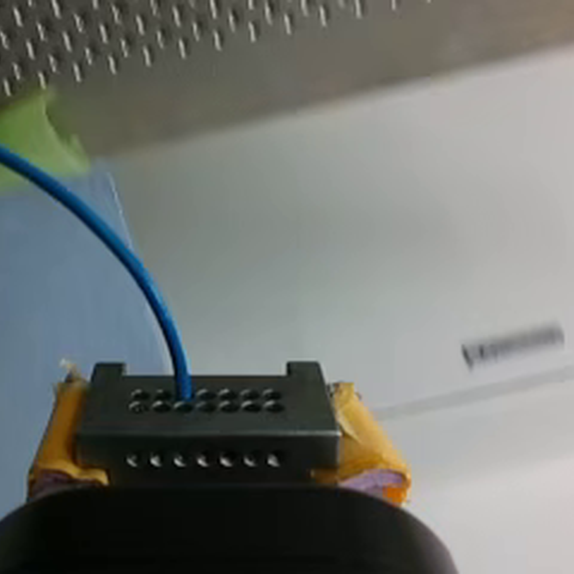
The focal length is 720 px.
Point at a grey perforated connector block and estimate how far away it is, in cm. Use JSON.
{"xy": [252, 434], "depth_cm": 10.9}
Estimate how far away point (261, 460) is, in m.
0.11
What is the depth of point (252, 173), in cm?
76.5
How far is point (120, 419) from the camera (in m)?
0.11
